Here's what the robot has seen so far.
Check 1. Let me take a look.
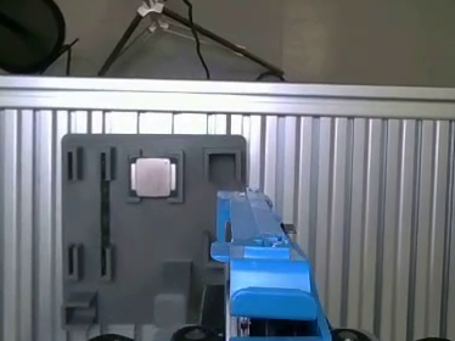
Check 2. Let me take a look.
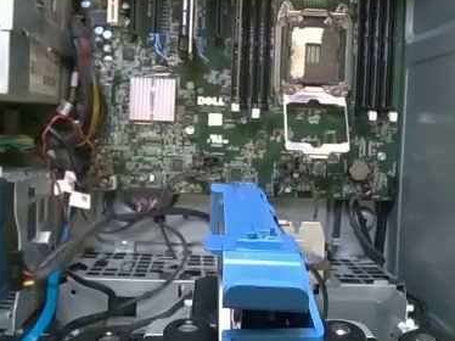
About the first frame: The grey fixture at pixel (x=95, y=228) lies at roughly 53.4 cm from the camera.
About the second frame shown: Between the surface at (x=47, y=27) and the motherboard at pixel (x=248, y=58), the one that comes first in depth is the surface at (x=47, y=27).
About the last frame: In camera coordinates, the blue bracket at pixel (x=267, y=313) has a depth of 11.4 cm.
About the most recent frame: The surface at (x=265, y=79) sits 48.1 cm from the camera.
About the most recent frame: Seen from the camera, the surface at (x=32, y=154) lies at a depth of 42.0 cm.
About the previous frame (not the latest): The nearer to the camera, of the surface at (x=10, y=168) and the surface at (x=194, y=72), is the surface at (x=10, y=168).
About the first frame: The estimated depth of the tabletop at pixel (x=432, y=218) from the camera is 57.0 cm.
